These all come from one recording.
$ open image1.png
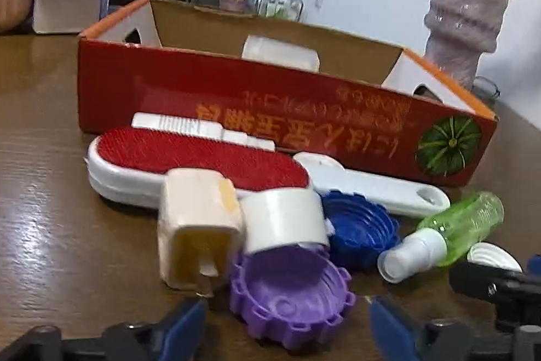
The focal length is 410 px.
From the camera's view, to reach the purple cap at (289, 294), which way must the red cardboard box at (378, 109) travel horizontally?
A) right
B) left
B
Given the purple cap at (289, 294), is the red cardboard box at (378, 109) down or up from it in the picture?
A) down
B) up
B
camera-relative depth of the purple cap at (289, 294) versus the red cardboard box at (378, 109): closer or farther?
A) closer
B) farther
A
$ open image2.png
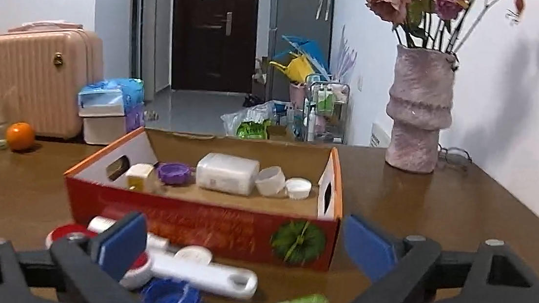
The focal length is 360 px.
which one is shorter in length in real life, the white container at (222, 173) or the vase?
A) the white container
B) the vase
A
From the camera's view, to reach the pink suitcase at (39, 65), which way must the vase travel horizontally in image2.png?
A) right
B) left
B
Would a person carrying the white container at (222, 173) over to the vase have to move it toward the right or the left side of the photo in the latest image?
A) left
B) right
B
